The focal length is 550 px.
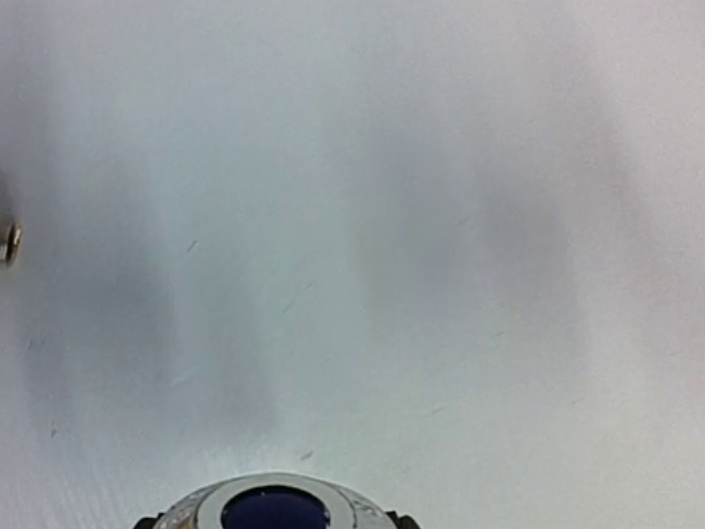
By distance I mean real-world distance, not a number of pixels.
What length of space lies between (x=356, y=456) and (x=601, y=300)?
0.677 feet

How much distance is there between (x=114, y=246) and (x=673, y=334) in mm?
405

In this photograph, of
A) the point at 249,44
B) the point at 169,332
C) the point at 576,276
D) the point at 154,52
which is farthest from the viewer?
the point at 576,276

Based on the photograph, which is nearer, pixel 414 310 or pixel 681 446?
pixel 414 310

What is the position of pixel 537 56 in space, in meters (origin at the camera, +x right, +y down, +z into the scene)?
(0.143, -0.154, 0.377)

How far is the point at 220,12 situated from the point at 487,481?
315 millimetres

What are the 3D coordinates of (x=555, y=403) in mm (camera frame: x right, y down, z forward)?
(131, 88, 328)

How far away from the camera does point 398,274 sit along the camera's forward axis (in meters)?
0.298

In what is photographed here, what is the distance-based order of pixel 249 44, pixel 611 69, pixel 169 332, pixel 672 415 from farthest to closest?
pixel 611 69 > pixel 672 415 > pixel 249 44 > pixel 169 332

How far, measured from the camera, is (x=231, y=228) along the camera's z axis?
0.267m

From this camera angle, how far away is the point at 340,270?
11.23 inches

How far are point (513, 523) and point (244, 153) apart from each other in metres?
0.269

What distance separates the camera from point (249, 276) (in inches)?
10.49

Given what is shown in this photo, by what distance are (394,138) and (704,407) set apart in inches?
13.77

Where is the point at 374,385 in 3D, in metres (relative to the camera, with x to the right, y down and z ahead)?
(0.012, 0.063, 0.282)

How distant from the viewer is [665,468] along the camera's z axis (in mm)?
365

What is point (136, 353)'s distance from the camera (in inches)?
9.40

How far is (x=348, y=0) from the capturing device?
320 mm

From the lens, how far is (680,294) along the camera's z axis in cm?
39.9

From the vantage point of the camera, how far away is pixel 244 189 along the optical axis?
0.273 m

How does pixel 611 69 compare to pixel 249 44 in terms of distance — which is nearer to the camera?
pixel 249 44

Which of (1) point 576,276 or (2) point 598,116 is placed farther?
(2) point 598,116

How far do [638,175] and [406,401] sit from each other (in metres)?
0.273
